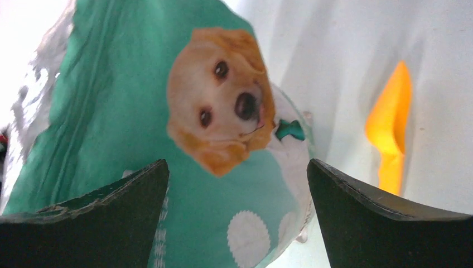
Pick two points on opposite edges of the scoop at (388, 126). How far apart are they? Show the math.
Actual span ≈ 5.1 cm
Endpoints: (366, 124), (405, 128)
Span in pixels = √((405 − 366)² + (128 − 124)²) = 39 px
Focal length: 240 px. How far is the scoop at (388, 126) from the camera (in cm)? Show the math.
Distance = focal length × actual span ÷ span in pixels = 240 × 5.1 ÷ 39 = 31.4 cm
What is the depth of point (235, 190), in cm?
16.4
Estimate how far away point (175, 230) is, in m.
0.138
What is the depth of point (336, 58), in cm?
41.0
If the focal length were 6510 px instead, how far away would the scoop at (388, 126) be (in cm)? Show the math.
Distance = focal length × actual span ÷ span in pixels = 6510 × 5.1 ÷ 39 = 851.3 cm
